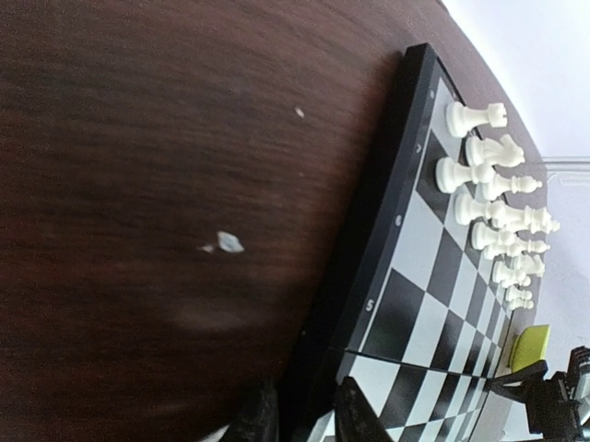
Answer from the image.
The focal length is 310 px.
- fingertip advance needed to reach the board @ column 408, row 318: 31 millimeters
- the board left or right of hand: right
